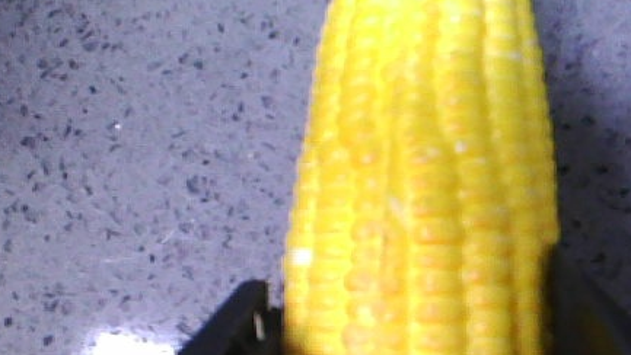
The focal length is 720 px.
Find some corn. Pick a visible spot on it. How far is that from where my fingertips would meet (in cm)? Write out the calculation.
Where the fingertips would meet: at (417, 331), depth ~ 11.7 cm
Corn: at (424, 230), depth ~ 10.1 cm
Forward = object depth - fingertip depth = 10.1 - 11.7 = -1.6 cm
Right of the fingertips ~ 0.1 cm
Down from the fingertips ~ -1.8 cm
Distance = sqrt(forward**2 + right**2 + down**2) = sqrt((-1.6)**2 + 0.1**2 + (-1.8)**2) = 2.4 cm
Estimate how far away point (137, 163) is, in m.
0.17
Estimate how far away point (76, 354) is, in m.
0.16
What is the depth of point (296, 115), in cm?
16.7
